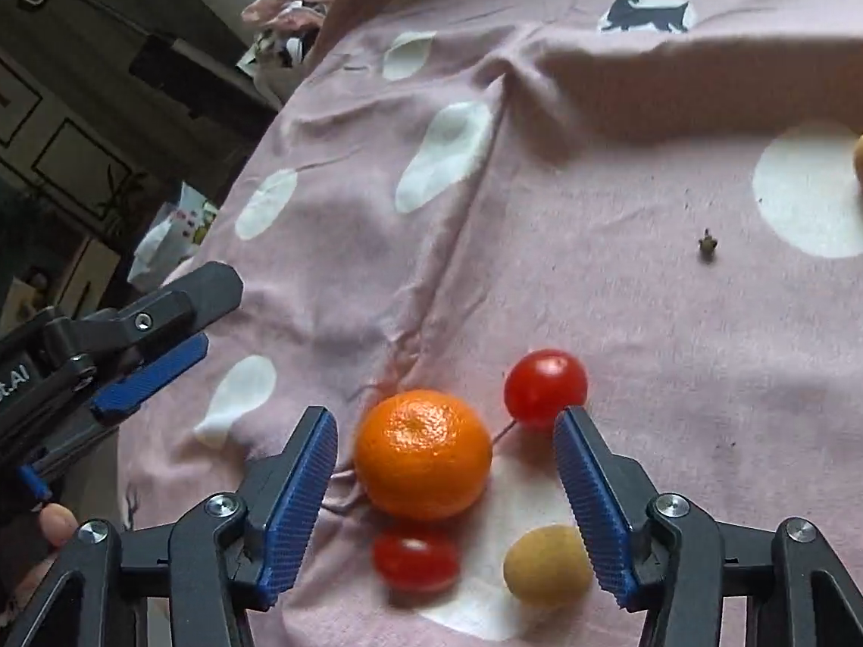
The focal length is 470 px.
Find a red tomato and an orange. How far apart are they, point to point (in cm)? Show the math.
Red tomato: pixel (545, 386), depth: about 14.3 cm
Orange: pixel (423, 452), depth: about 13.4 cm
Gap across the image: about 4.2 cm
Depth gap = 14.3 - 13.4 = 0.9 cm
Total distance = sqrt(gap across the image^2 + depth gap^2) = sqrt(4.2^2 + 0.9^2) = 4.3 cm
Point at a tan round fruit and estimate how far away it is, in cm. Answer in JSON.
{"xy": [547, 563], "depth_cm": 11.2}
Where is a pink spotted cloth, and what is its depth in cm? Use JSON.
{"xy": [636, 305], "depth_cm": 16.2}
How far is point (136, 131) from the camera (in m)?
1.64
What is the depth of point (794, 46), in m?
0.14
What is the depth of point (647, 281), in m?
0.16
